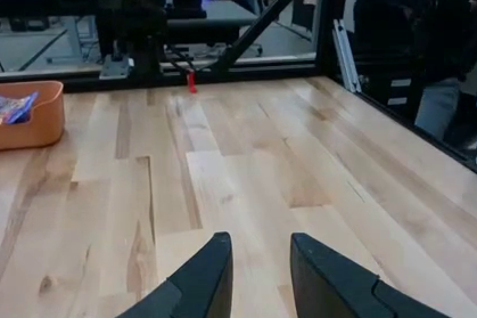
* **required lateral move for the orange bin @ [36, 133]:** left
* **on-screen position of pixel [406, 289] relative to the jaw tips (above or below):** below
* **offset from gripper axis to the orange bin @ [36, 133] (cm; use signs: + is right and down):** [-25.3, 4.4]
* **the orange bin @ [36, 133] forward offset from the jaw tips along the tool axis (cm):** 35.9
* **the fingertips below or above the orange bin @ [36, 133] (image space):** below
